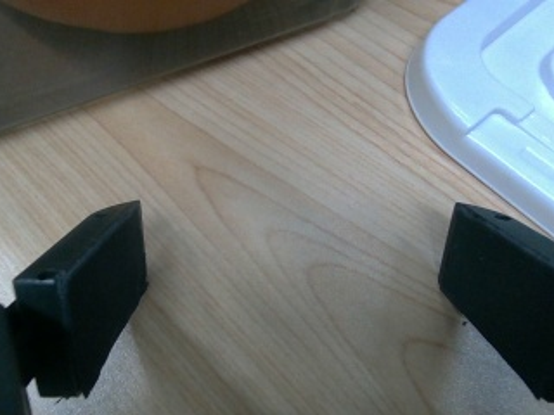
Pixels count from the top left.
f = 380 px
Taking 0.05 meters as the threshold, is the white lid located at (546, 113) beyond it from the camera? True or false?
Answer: true
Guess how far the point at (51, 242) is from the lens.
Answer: ~10.3 centimeters
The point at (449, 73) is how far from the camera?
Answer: ~12.4 centimeters
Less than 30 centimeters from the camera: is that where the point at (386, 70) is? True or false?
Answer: true
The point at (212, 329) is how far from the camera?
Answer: ~9.4 centimeters
